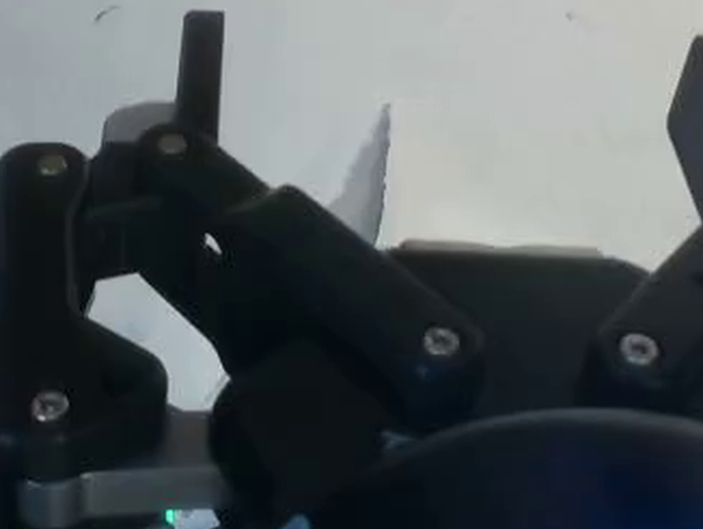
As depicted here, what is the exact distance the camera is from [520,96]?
675 mm

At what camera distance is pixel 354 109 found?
0.68 meters

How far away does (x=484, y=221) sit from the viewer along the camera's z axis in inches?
29.03

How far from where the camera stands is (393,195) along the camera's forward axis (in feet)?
2.36

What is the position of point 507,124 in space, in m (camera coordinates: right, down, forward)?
(0.081, -0.073, 0.689)

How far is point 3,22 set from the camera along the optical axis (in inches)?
25.14

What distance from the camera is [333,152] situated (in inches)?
27.65

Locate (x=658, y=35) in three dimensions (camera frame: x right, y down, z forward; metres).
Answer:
(0.148, -0.111, 0.649)

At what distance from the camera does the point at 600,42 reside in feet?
2.14

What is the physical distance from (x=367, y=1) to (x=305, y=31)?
0.115ft

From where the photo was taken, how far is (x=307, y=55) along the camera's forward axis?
0.66 meters

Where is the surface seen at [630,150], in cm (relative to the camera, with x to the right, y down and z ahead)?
(14.6, -6.0, 70.1)

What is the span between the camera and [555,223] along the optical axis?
2.423ft
